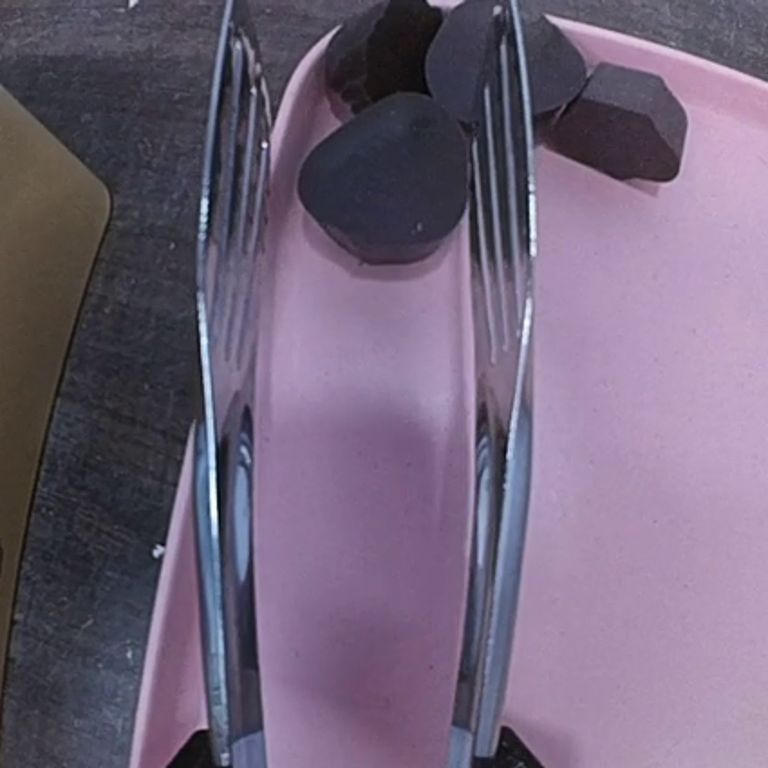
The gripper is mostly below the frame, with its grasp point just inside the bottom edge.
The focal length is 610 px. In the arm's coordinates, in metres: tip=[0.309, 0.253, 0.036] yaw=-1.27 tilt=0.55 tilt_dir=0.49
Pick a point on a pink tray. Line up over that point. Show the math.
Pink tray: pixel (714, 694)
Going straight down, the gripper lands at: (365, 714)
Offset right in the image ~ 0.076 m
Offset up in the image ~ -0.002 m
Image right, in the arm's axes = (cos(yaw), sin(yaw)) = (cos(-1.27), sin(-1.27)) = (0.296, -0.955)
Image up, in the arm's axes = (-sin(yaw), cos(yaw)) = (0.955, 0.296)
Move = offset right * image right + offset up * image up = 0.076 * (0.296, -0.955) + (-0.002) * (0.955, 0.296) = (0.021, -0.073) m
Target = tip + move = (0.309, 0.253) + (0.021, -0.073) = (0.330, 0.180) m
Distance to move = sqrt(0.021**2 + (-0.073)**2) = 0.076 m
Lined up to begin with (within 0.02 m)? 0.076 >= 0.02, so no
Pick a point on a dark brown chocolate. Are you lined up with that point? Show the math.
Dark brown chocolate: pixel (626, 127)
Going straight down, the gripper lands at: (365, 714)
Offset right in the image ~ 0.056 m
Offset up in the image ~ 0.113 m
Image right, in the arm's axes = (cos(yaw), sin(yaw)) = (cos(-1.27), sin(-1.27)) = (0.296, -0.955)
Image up, in the arm's axes = (-sin(yaw), cos(yaw)) = (0.955, 0.296)
Move = offset right * image right + offset up * image up = 0.056 * (0.296, -0.955) + 0.113 * (0.955, 0.296) = (0.124, -0.020) m
Target = tip + move = (0.309, 0.253) + (0.124, -0.020) = (0.433, 0.233) m
Distance to move = sqrt(0.124**2 + (-0.020)**2) = 0.126 m
Lined up (within 0.02 m)? 0.126 >= 0.02, so no
